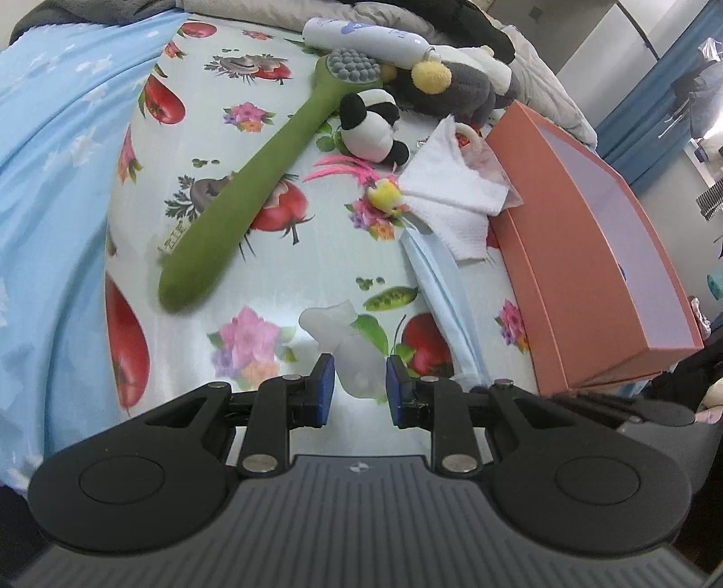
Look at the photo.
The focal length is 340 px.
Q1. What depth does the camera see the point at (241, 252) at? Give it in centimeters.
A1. 24.4 cm

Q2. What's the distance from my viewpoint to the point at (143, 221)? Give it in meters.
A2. 0.203 m

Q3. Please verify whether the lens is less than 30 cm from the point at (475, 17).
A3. no

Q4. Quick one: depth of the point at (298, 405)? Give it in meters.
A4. 0.094 m

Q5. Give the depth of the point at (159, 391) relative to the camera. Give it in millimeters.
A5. 169 mm

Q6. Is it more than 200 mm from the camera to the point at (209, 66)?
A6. yes

